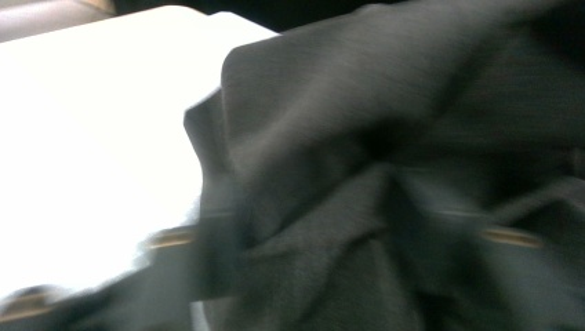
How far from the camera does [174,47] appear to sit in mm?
363

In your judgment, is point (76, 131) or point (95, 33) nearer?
point (76, 131)

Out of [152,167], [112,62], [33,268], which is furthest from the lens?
[112,62]

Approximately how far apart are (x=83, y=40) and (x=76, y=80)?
0.291ft

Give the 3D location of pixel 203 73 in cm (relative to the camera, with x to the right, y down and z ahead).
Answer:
(-10.0, -10.3, 33.8)

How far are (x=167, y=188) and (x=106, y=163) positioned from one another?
0.05m

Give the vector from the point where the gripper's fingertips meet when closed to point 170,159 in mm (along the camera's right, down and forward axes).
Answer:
(-109, -11, 130)

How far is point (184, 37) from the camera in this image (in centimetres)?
38.7

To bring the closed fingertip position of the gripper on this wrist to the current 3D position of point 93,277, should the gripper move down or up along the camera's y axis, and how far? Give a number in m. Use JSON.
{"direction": "down", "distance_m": 0.058}

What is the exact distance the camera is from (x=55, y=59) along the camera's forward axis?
0.30 meters

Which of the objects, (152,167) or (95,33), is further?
(95,33)

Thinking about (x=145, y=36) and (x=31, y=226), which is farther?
(x=145, y=36)

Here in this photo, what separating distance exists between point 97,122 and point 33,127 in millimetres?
43

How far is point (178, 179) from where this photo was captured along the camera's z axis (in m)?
0.23

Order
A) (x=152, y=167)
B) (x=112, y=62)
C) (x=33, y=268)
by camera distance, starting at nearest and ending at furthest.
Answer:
(x=33, y=268) < (x=152, y=167) < (x=112, y=62)

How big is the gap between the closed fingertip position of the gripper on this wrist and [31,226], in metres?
0.19

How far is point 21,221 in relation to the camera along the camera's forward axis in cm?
18.3

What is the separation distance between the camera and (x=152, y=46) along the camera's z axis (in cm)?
35.6

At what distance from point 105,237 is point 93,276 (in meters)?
0.03

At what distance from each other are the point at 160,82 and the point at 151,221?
0.558ft

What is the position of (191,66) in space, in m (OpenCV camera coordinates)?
(-0.115, -0.113, 0.343)

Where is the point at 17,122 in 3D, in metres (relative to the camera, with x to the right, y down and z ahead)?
(-0.217, -0.034, 0.234)

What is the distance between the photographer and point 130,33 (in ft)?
1.20

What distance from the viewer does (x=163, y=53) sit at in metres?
0.35

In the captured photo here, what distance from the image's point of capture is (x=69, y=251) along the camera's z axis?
6.98 inches

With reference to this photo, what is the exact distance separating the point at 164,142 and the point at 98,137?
0.05 metres
